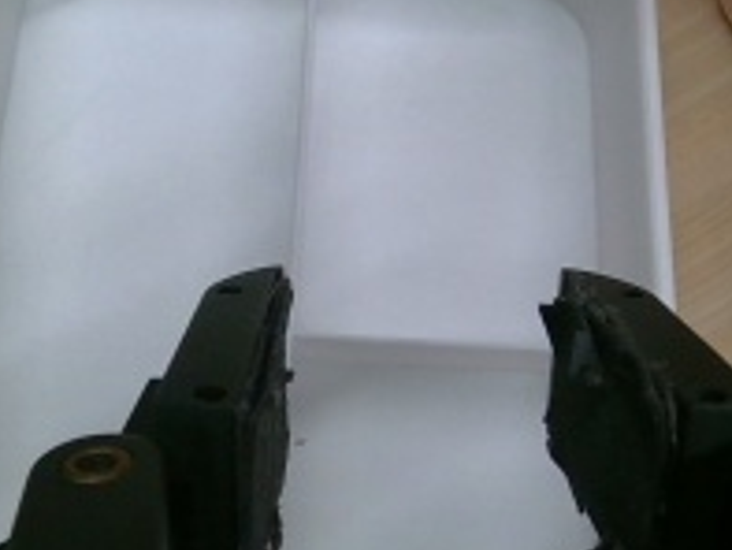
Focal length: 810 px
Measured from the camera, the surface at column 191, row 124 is 7.9 in away.
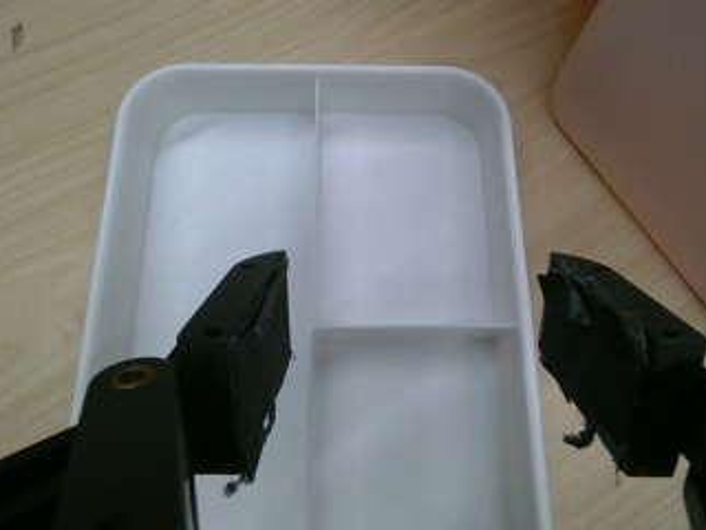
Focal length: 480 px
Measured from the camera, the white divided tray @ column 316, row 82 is 8.2 in away.
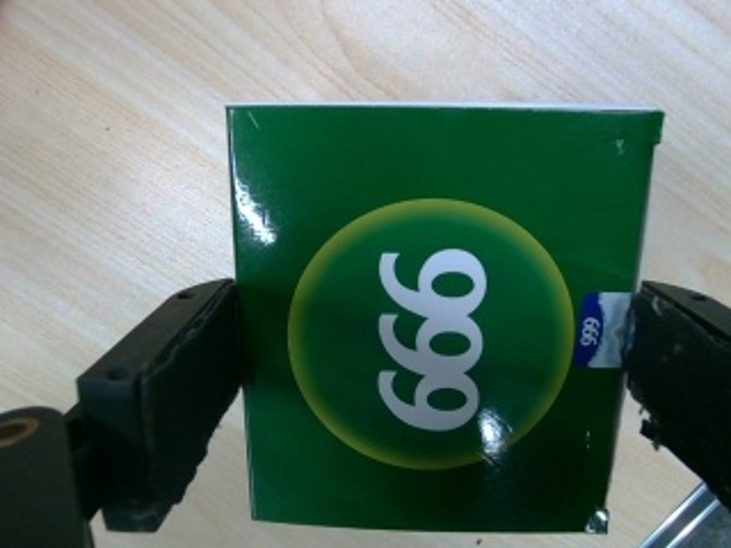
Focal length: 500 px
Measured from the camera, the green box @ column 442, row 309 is 3.2 in away.
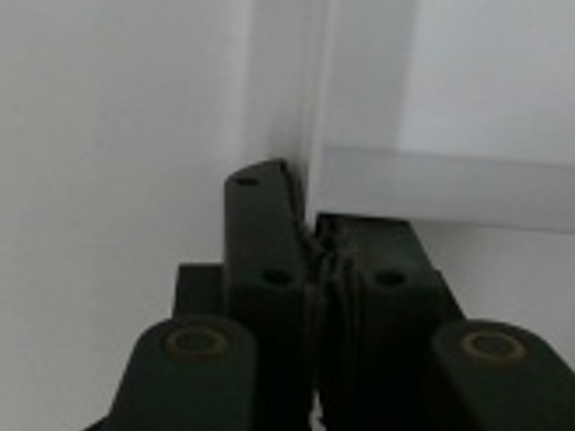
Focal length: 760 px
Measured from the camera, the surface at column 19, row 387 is 5.6 in away.
